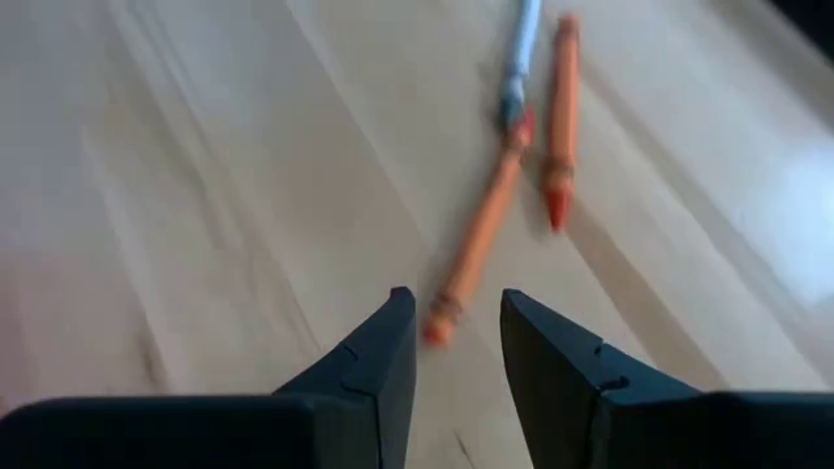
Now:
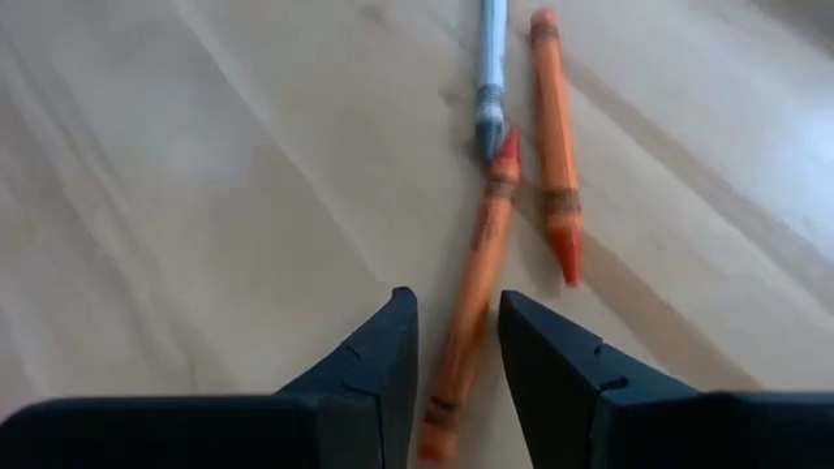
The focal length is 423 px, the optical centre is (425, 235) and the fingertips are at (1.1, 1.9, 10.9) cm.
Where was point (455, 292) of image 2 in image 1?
[465, 226]
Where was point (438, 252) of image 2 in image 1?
[456, 194]
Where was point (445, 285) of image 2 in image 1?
[458, 221]
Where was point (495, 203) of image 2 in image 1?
[507, 163]
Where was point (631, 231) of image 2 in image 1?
[610, 200]
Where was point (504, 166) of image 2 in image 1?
[519, 134]
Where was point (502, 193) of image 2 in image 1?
[513, 155]
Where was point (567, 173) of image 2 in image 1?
[567, 145]
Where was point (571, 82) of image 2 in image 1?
[583, 77]
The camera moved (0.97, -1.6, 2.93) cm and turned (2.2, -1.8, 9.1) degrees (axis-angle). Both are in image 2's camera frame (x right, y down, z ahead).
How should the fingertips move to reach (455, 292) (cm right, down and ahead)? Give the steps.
Same point in image 1: (465, 226)
Lens distortion: small
Without the rotation = (465, 226) rotated by (-2.2, 1.8, -9.1) degrees = (478, 235)
Parallax in y = 235 - 292 = -57 px
Pixels from centre = 235 - 235 = 0 px
Depth = (focal length × move down - pixels from centre × move ahead) / parallax = (423 × (-1.6) - 0 × 2.93) / (-57) = (-676.8 - 0) / (-57) = -676.8 / (-57) = 11.9 cm
Right of the camera = (x - centre x) × depth / focal length = (455 - 425) × 11.9 / 423 = 0.8 cm
Down from the camera = (y - centre y) × depth / focal length = (292 - 235) × 11.9 / 423 = 1.6 cm
From the fingertips = (right, down, depth) - fingertips = (0.8, 1.6, 11.9) - (1.1, 1.9, 10.9) = (-0.3, -0.3, 1.0) cm
Would the fingertips close on that exact spot? maybe
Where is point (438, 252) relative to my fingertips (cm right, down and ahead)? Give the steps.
Same point in image 1: (456, 194)
Lens distortion: small
Without the rotation = (456, 194) rotated by (-2.2, 1.8, -9.1) degrees = (464, 205)
Parallax in y = 205 - 252 = -47 px
Pixels from centre = 205 - 235 = -30 px
Depth = (focal length × move down - pixels from centre × move ahead) / parallax = (423 × (-1.6) - (-30) × 2.93) / (-47) = (-676.8 - (-87.9)) / (-47) = -588.9 / (-47) = 12.5 cm
Right of the camera = (x - centre x) × depth / focal length = (438 - 425) × 12.5 / 423 = 0.4 cm
Down from the camera = (y - centre y) × depth / focal length = (252 - 235) × 12.5 / 423 = 0.5 cm
From the fingertips = (right, down, depth) - fingertips = (0.4, 0.5, 12.5) - (1.1, 1.9, 10.9) = (-0.7, -1.4, 1.6) cm
Would the fingertips close on that exact spot? no
